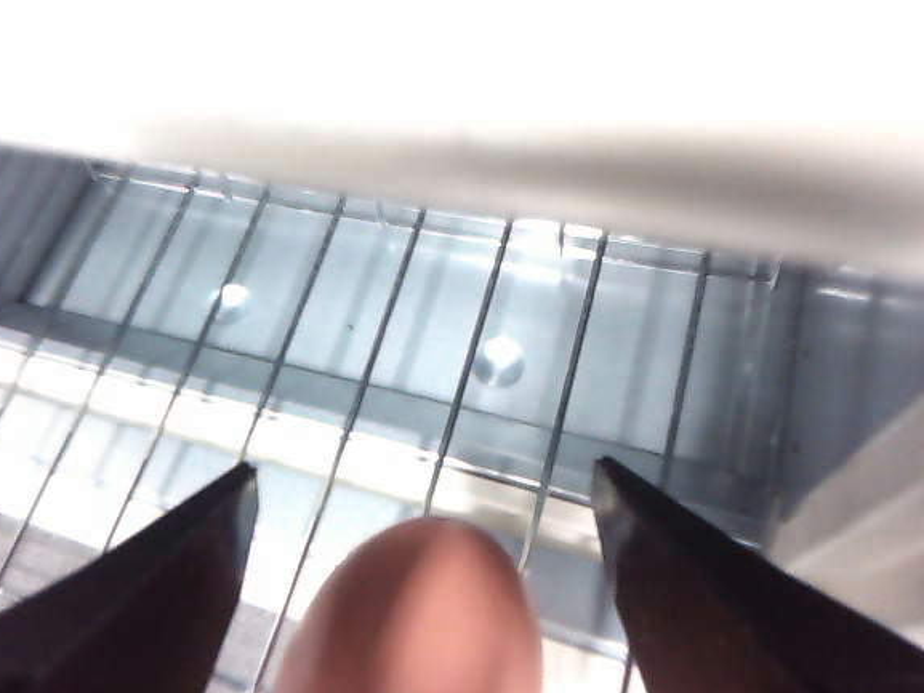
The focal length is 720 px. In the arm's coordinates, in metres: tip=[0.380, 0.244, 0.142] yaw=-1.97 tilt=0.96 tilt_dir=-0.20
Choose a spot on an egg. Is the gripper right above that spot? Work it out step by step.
Egg: pixel (412, 618)
Going straight down, the gripper lands at: (464, 525)
Offset right in the picture: about -0.007 m
Offset up in the picture: about -0.018 m
Picture right, in the arm's axes = (cos(yaw), sin(yaw)) = (cos(-1.97), sin(-1.97)) = (-0.389, -0.921)
Picture up, in the arm's axes = (-sin(yaw), cos(yaw)) = (0.921, -0.389)
Move = offset right * picture right + offset up * picture up = -0.007 * (-0.389, -0.921) + (-0.018) * (0.921, -0.389) = (-0.014, 0.013) m
Goal = tip + move = (0.380, 0.244) + (-0.014, 0.013) = (0.366, 0.257) m
Distance to move = sqrt((-0.014)^2 + 0.013^2) = 0.019 m
Lined up (within 0.02 m)? 0.019 < 0.02, so yes
